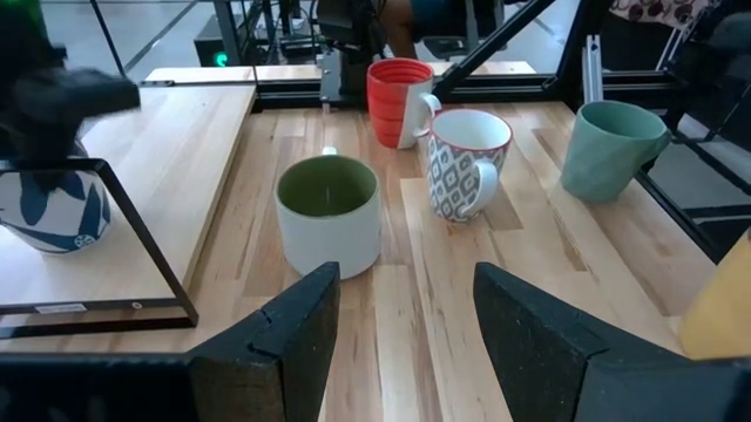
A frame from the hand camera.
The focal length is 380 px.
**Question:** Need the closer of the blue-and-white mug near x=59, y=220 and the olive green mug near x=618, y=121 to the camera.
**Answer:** The blue-and-white mug, it seems.

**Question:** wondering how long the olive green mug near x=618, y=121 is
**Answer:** 4.5 in or so.

